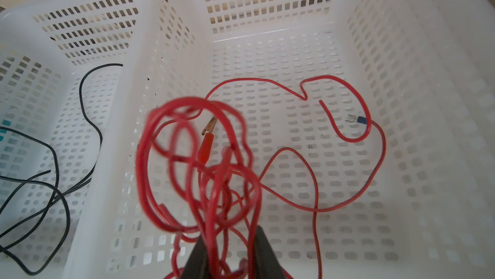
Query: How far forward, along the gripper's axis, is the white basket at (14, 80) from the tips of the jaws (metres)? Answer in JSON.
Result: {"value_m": 0.22}
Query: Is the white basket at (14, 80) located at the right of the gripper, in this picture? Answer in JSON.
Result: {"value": false}
